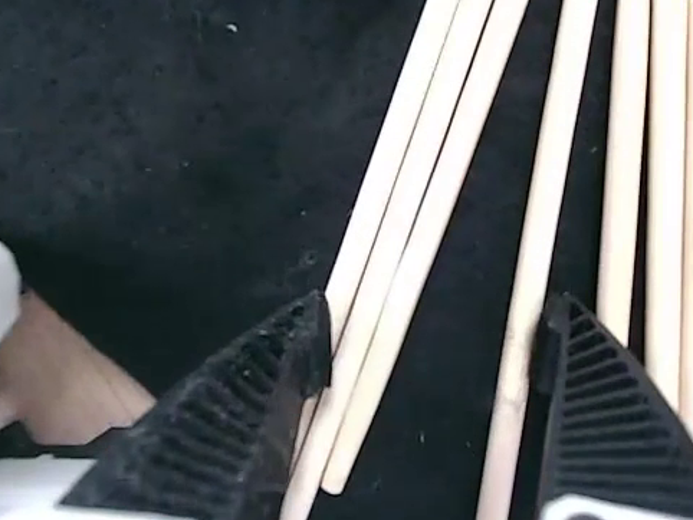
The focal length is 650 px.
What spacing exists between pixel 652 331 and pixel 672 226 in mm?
21

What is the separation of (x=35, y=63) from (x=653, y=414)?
0.14m

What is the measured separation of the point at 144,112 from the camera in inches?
5.60

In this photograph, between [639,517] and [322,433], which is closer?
[639,517]

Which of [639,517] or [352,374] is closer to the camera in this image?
[639,517]

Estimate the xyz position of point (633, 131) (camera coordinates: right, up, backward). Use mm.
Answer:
(56, 25, -125)

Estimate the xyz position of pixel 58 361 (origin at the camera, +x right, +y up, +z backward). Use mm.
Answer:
(-64, -22, -149)

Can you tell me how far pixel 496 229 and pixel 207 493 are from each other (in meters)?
0.08

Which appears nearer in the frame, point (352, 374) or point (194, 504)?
point (194, 504)

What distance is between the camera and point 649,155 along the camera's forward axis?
12.6 centimetres

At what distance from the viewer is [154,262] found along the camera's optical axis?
0.475 ft

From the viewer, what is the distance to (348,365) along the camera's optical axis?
139 millimetres

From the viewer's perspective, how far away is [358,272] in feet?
0.45

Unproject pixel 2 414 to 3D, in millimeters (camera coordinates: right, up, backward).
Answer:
(-77, -35, -152)

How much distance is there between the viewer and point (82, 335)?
0.486ft

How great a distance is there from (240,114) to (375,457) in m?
0.08

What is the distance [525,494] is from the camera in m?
0.13

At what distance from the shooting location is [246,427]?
0.10 metres

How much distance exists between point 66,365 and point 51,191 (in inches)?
1.52

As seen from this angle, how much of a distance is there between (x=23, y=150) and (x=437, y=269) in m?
0.10

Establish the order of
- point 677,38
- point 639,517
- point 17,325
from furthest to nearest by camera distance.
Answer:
point 17,325 > point 677,38 > point 639,517

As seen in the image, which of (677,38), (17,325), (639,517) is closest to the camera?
(639,517)

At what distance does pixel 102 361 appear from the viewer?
5.81 inches
